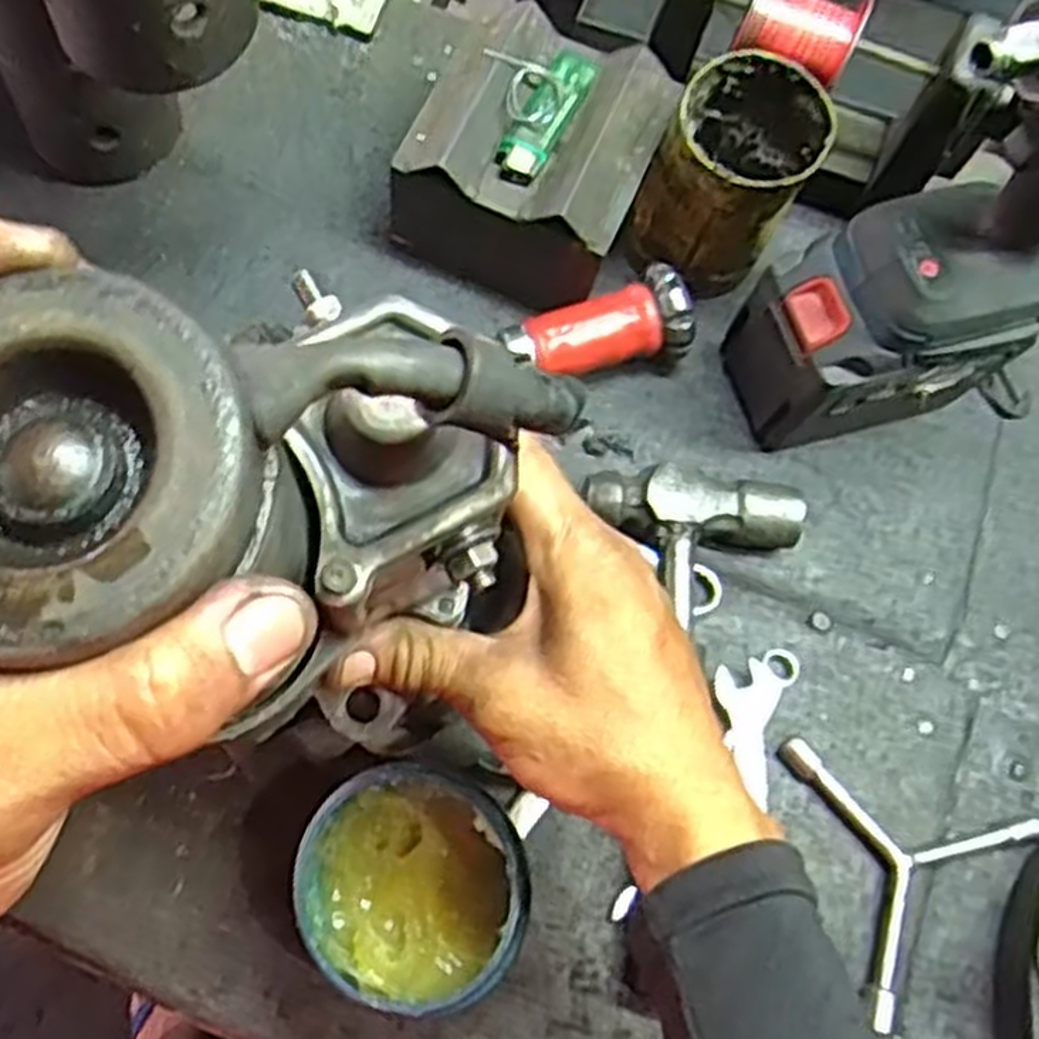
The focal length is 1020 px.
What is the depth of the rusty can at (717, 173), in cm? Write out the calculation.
Edges: (806, 70), (688, 289)
True size ≈ 13.0 cm
Size in pixels = √((806 - 688)² + (289 - 70)²) = 249 px
Distance = focal length × true size / size in pixels = 1020 × 13.0 / 249 = 53.3 cm
